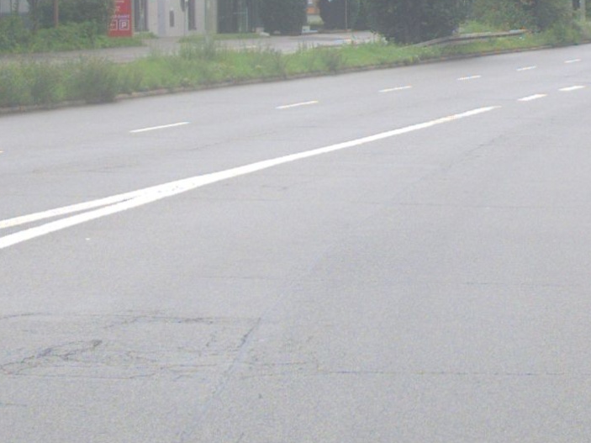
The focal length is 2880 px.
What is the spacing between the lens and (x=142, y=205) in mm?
24589

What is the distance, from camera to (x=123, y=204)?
80.4 ft

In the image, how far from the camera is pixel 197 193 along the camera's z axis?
85.4 feet

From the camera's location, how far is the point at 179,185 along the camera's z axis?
27.1 metres
